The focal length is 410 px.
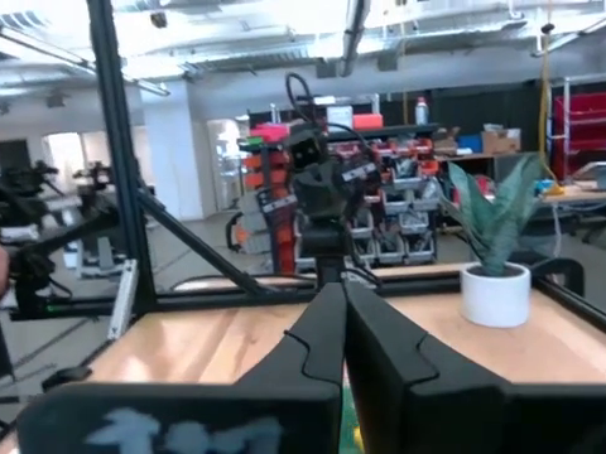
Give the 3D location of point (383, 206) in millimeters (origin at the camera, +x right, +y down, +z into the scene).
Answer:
(398, -104, 2031)

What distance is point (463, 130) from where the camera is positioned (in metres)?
3.627

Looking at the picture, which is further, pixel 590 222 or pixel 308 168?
pixel 590 222

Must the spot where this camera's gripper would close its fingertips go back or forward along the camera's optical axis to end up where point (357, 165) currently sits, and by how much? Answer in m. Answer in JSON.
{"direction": "forward", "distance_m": 0.493}

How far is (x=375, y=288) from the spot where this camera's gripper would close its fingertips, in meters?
0.612

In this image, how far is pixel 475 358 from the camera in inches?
18.93

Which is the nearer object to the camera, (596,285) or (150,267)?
(150,267)

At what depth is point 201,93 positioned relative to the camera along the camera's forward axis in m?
4.486

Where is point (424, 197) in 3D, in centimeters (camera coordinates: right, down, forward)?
(59.6, -14.6, 199.7)

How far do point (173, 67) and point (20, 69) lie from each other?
1.518 m

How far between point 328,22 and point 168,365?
412.3 cm

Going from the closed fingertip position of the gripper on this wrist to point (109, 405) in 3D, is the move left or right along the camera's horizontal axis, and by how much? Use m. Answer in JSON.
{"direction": "left", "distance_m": 0.027}

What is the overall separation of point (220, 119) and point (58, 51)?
1646mm

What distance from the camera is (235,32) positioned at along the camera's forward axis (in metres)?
4.016

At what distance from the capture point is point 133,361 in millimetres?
543

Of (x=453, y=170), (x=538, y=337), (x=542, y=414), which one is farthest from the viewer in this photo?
(x=453, y=170)

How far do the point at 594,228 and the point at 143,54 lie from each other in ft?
15.070

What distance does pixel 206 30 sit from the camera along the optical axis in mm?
4019

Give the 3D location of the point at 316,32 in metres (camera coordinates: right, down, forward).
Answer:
(0.131, -1.943, 4.041)

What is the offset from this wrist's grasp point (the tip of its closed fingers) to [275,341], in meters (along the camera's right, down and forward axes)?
(-0.048, 0.142, 0.464)

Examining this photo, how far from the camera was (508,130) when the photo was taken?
3.343m

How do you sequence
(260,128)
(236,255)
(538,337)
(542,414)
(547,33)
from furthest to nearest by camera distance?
1. (547,33)
2. (236,255)
3. (260,128)
4. (538,337)
5. (542,414)

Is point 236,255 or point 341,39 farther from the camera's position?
point 341,39

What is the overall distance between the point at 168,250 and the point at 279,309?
3.209 meters

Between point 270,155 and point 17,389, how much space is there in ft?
5.551

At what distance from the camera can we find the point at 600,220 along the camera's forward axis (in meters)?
3.289

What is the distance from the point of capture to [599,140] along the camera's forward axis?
3.384 metres
